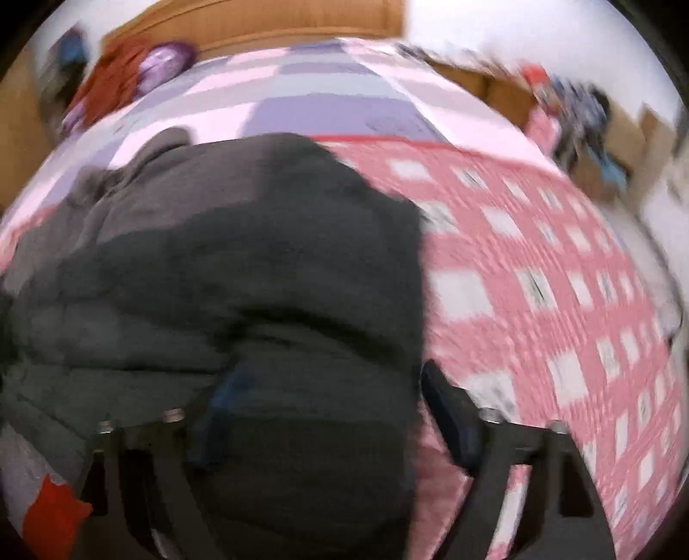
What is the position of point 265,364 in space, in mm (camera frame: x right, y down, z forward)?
(-30, 30, 107)

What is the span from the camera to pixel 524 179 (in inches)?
11.63

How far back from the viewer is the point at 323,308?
0.115 m

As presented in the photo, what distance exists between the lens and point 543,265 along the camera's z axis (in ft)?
0.664

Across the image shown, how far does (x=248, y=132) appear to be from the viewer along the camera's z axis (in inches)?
13.15

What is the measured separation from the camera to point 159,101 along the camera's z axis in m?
0.593

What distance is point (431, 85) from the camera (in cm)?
58.5

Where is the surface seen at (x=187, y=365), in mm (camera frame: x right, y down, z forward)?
(-77, 38, 118)

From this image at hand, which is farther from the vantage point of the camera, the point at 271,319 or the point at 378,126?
the point at 378,126

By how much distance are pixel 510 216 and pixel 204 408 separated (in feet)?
1.029

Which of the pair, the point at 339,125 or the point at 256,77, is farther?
the point at 256,77

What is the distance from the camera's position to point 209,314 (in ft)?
0.398

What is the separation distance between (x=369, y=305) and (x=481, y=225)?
179 mm

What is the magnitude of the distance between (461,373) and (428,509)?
0.285ft

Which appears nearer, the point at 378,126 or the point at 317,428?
the point at 317,428

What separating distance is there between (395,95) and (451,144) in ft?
0.817

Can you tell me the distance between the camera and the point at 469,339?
16.1cm
